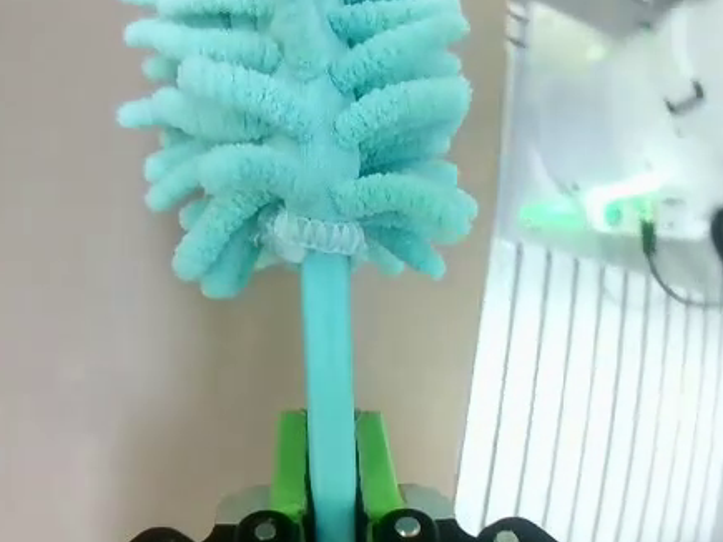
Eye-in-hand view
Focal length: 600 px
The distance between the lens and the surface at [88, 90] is 26 cm.
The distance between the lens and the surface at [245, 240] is 12 cm.
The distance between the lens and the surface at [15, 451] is 23 cm.
